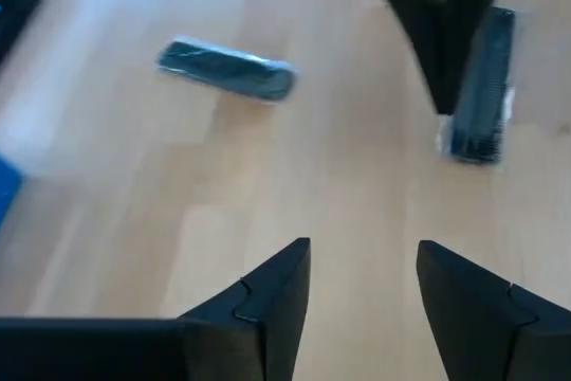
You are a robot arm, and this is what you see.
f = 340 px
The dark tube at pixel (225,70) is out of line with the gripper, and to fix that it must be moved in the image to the right.
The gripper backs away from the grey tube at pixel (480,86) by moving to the left.
